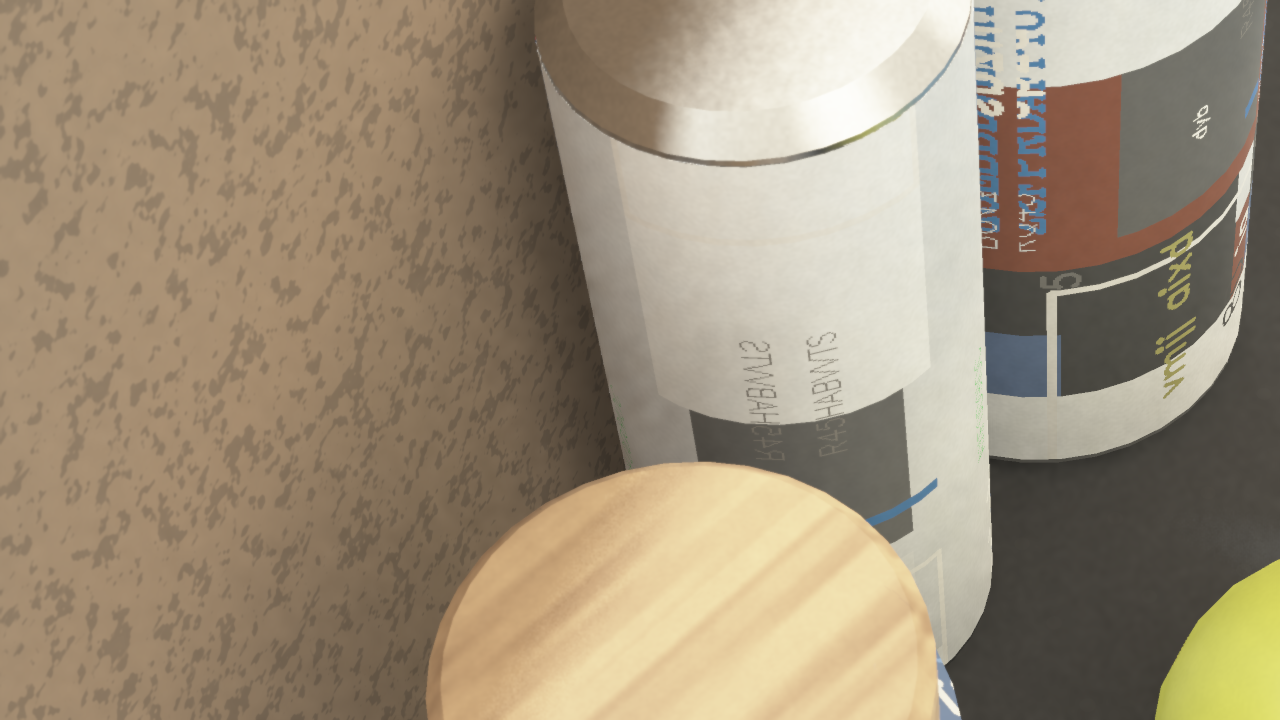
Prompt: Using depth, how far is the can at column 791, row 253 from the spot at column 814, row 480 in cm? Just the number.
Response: 4.7

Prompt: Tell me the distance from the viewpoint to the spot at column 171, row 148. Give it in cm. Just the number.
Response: 28.9

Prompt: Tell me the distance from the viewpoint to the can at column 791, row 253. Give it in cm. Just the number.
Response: 33.5

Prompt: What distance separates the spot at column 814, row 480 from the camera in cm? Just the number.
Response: 37.2

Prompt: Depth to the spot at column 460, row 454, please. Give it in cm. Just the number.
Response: 37.8

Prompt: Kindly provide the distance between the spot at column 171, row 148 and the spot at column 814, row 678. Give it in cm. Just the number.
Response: 9.0

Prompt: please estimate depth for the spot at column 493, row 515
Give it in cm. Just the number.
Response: 39.4

